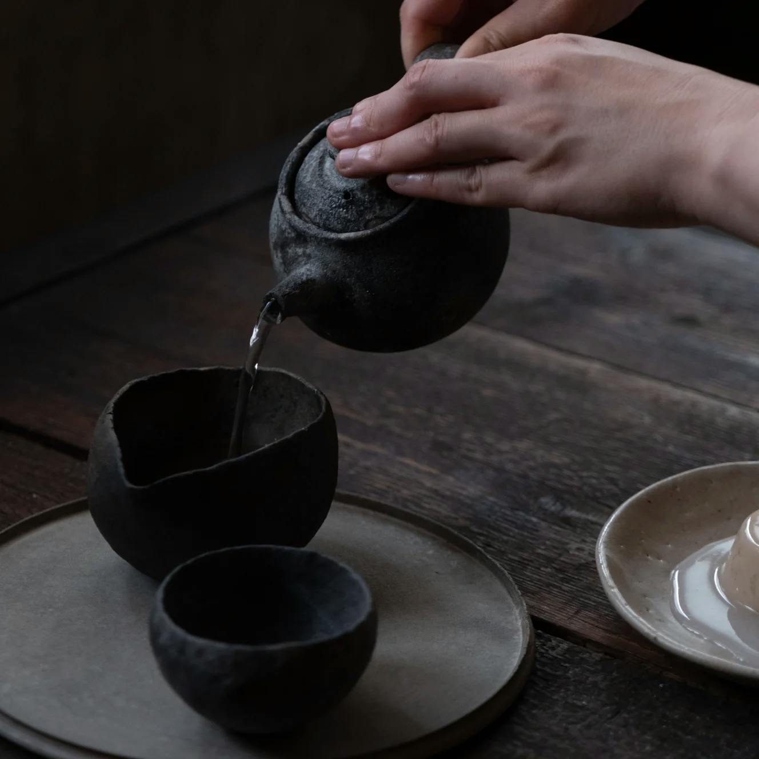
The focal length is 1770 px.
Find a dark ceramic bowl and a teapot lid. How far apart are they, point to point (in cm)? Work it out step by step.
Dark ceramic bowl: pixel (194, 472), depth: about 69.1 cm
Teapot lid: pixel (342, 195), depth: about 75.3 cm
Difference in the image plane: about 12.8 cm
Depth difference = 75.3 - 69.1 = 6.2 cm
Straight-line distance = sqrt(difference in the image plane^2 + depth difference^2) = sqrt(12.8^2 + 6.2^2) = 14.2 cm
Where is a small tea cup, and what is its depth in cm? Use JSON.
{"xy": [263, 635], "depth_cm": 68.9}
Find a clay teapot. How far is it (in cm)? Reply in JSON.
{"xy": [378, 252], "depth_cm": 74.1}
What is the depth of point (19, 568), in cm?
76.0
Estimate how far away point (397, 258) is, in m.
0.742
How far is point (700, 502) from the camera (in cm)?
81.7
